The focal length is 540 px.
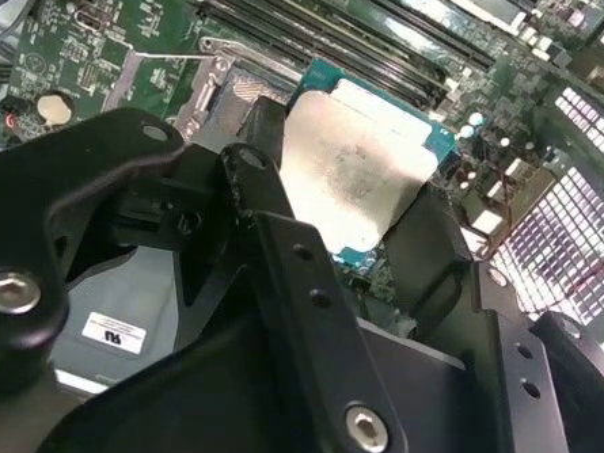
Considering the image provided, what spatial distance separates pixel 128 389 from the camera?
6.4 cm

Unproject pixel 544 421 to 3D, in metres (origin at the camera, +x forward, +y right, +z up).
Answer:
(0.081, 0.036, -0.029)

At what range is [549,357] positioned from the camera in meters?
0.109

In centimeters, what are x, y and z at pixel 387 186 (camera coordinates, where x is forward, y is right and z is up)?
(14.8, 2.4, 1.1)

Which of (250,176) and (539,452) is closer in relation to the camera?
(539,452)

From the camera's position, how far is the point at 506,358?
0.089 metres

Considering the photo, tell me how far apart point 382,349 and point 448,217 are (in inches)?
2.45

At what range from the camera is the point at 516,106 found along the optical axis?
1.051ft

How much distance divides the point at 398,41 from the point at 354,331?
0.256 metres

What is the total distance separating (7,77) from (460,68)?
275mm

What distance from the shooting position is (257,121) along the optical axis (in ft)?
0.437

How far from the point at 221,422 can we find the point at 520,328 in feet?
0.202

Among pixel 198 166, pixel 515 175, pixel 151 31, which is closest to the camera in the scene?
pixel 198 166

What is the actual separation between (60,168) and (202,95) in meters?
0.241

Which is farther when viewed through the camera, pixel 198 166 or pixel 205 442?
pixel 198 166

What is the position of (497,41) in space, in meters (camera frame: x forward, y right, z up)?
(0.297, 0.111, 0.106)

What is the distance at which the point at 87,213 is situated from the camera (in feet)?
0.286

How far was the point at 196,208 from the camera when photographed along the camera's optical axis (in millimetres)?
106

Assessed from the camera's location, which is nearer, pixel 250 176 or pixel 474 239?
pixel 250 176

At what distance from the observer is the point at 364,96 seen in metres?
0.134

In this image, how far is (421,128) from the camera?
0.139m

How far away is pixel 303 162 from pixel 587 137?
192 millimetres

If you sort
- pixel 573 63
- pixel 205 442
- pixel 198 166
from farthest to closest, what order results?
pixel 573 63, pixel 198 166, pixel 205 442
